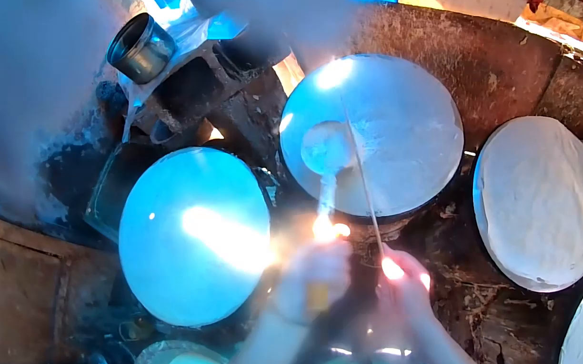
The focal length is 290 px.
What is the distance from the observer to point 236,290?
1.637ft

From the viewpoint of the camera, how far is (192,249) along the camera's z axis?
53.5 centimetres

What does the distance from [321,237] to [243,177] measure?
247 millimetres

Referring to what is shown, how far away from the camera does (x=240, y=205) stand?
54.1 cm

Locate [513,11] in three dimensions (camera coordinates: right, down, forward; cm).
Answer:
(51.1, -39.2, 44.8)

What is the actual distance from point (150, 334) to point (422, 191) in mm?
1365

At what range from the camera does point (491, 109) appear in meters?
0.783

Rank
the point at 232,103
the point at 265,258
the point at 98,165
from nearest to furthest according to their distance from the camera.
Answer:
the point at 265,258 < the point at 232,103 < the point at 98,165

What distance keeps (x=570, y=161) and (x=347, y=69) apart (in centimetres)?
54.2

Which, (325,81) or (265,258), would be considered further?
(325,81)

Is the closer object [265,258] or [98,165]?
[265,258]

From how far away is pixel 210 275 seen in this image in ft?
1.685

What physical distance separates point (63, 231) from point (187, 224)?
0.636 m

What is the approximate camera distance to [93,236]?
3.020 ft

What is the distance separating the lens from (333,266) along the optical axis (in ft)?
1.064

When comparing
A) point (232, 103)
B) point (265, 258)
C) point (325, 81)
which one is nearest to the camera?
point (265, 258)

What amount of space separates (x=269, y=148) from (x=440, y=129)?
0.552 meters

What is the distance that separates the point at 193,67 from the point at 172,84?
6.7 centimetres

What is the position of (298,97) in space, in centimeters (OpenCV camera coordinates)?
(1.3, -18.0, 60.6)

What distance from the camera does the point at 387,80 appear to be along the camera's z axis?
55.6 cm

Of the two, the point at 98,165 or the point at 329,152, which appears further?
the point at 98,165

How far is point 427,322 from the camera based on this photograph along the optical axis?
0.343 meters

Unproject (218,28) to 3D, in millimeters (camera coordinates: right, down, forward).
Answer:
(-148, -293, 501)
